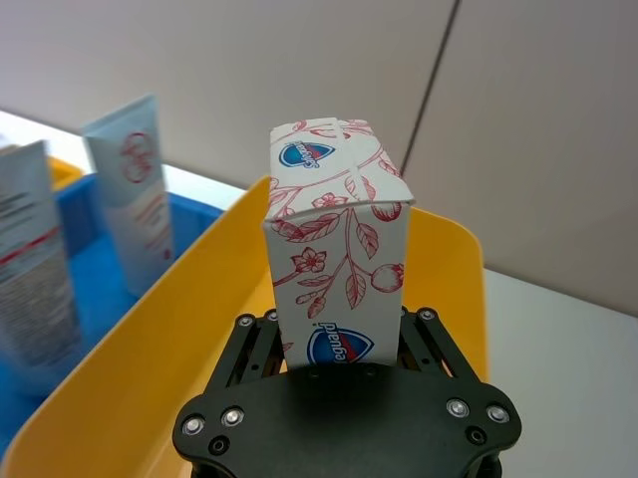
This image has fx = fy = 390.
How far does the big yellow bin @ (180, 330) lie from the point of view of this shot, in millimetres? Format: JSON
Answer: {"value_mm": 261}
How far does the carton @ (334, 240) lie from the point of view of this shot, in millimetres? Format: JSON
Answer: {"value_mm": 99}
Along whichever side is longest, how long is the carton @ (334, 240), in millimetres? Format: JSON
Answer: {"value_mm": 84}
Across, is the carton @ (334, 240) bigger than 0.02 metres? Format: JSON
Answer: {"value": true}
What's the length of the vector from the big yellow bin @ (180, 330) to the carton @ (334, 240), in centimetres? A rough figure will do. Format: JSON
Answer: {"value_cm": 20}
